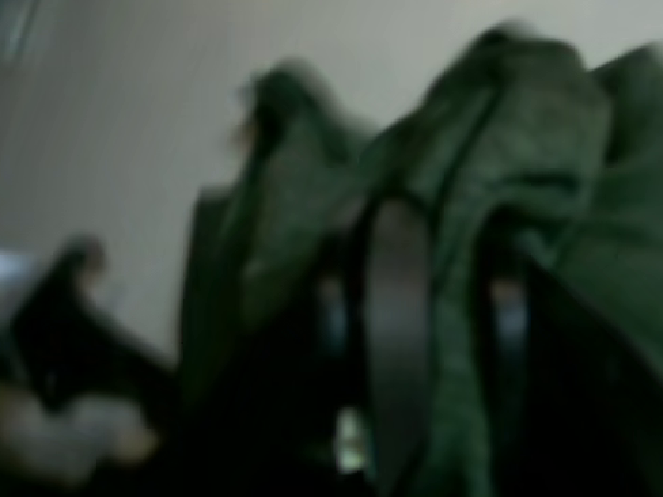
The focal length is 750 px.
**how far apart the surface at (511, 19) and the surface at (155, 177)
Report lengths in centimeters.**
Approximately 18.2cm.

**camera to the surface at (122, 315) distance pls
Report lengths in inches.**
Roughly 14.0in from the viewpoint.

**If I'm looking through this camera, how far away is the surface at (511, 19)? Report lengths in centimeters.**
Its depth is about 25.3cm.

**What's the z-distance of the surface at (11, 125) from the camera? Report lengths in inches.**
It's 17.7in away.

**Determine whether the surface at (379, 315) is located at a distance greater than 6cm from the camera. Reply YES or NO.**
YES

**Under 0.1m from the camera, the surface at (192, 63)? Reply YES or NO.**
NO

